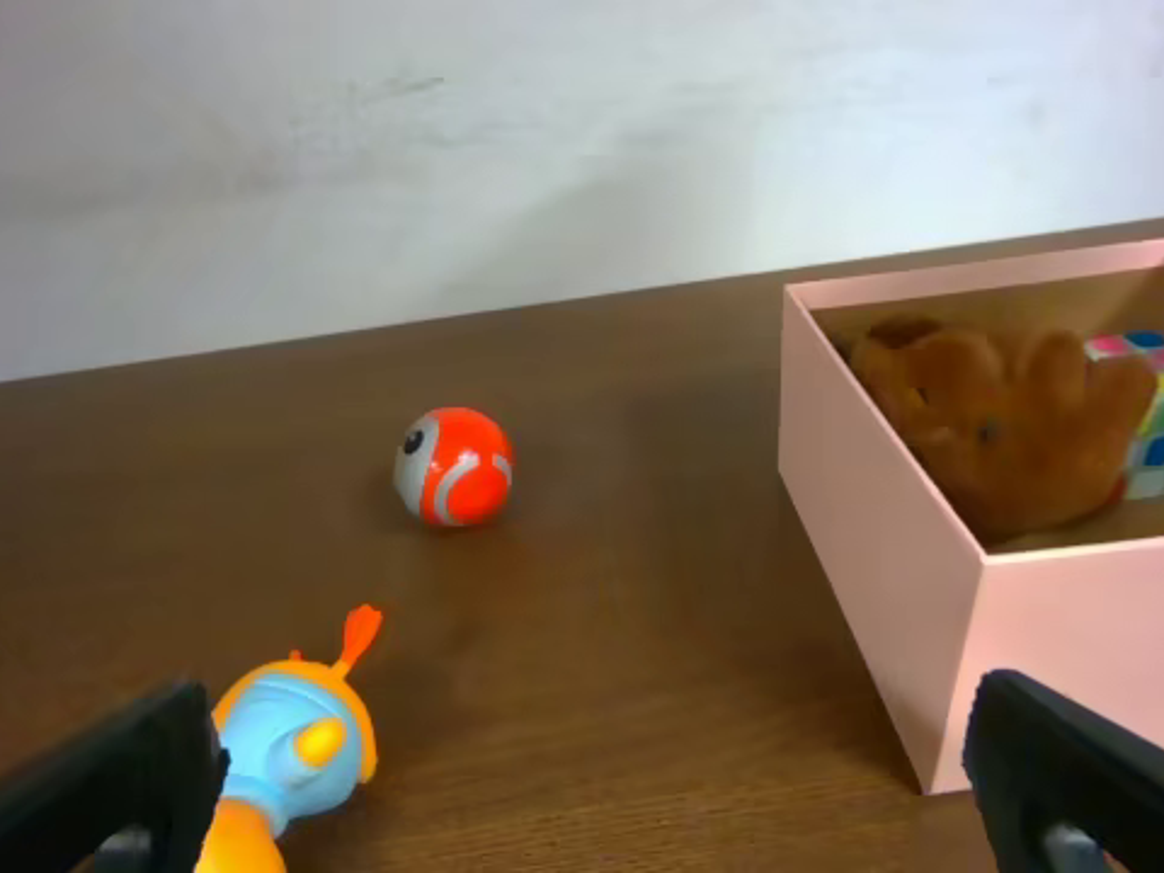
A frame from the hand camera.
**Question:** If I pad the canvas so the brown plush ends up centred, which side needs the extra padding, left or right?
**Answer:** Right

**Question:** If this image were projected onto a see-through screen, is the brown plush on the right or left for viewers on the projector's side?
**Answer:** Right

